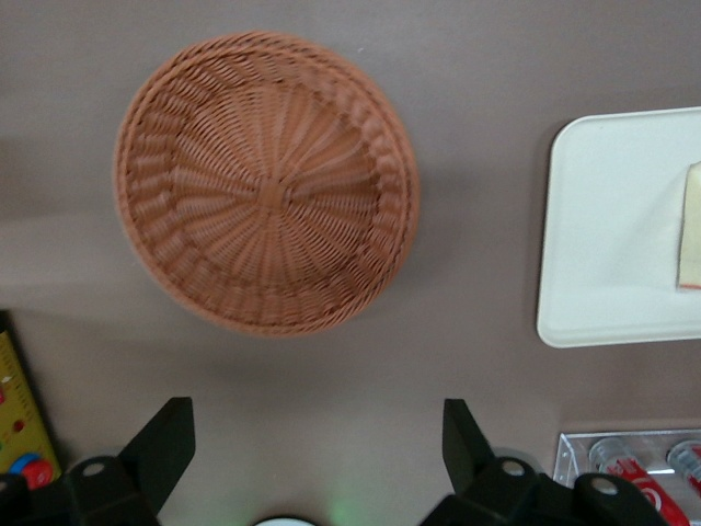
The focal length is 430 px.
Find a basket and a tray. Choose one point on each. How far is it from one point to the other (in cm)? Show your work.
Basket: at (266, 181), depth: about 44.6 cm
Tray: at (615, 241), depth: about 47.3 cm
Gap across the image: about 38.9 cm
Depth gap = 47.3 - 44.6 = 2.7 cm
Total distance = sqrt(gap across the image^2 + depth gap^2) = sqrt(38.9^2 + 2.7^2) = 39.0 cm
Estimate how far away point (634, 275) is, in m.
0.488
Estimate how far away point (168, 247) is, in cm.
45.2
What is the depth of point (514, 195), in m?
0.457
